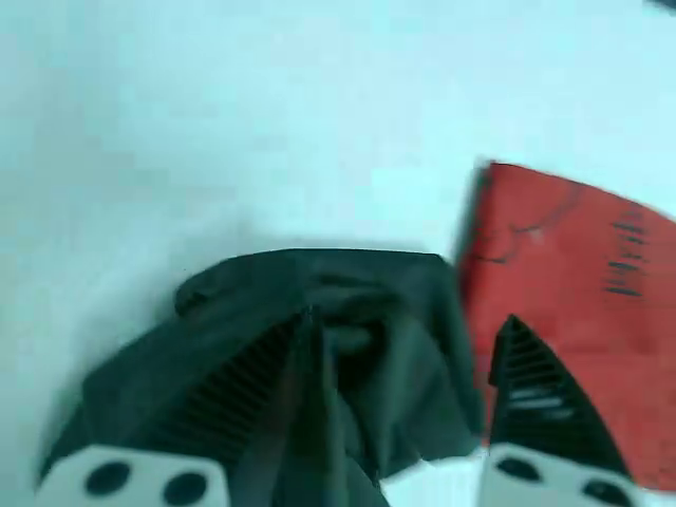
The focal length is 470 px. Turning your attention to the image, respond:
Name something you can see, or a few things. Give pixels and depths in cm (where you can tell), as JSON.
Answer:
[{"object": "black shirt", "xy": [318, 360]}, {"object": "red shirt", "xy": [570, 286], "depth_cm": 24.6}]

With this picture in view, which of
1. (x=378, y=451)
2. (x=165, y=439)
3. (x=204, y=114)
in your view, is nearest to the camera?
(x=165, y=439)

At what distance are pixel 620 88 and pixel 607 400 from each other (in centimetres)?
19.0

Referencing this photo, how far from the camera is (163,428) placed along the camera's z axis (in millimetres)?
84

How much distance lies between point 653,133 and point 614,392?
164 mm

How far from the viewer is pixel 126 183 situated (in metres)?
0.240

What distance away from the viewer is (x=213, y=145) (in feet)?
0.821

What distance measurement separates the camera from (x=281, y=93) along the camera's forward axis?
0.855 ft

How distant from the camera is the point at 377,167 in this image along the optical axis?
263 millimetres

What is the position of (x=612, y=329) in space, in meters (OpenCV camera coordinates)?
(0.133, 0.038, 0.241)

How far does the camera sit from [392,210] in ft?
0.854

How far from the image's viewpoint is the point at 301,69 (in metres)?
0.265

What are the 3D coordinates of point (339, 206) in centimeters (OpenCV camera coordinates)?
(-0.5, -2.6, 25.6)

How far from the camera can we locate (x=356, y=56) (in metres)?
0.271

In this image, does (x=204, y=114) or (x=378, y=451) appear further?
(x=204, y=114)

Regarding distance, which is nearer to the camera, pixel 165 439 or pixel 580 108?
pixel 165 439

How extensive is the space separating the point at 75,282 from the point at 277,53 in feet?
0.520

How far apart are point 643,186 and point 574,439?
260mm
